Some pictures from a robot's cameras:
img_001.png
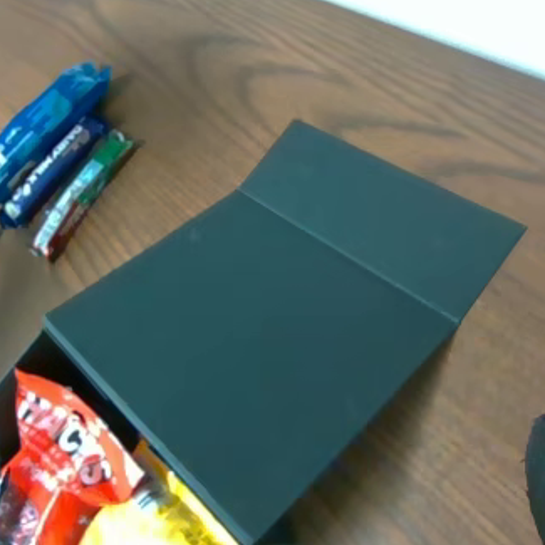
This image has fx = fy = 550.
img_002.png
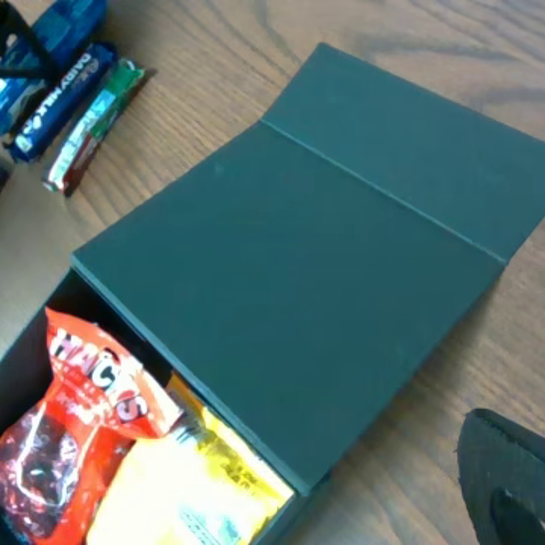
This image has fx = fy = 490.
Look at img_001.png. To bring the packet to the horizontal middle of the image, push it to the right.
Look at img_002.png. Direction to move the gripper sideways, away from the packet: right.
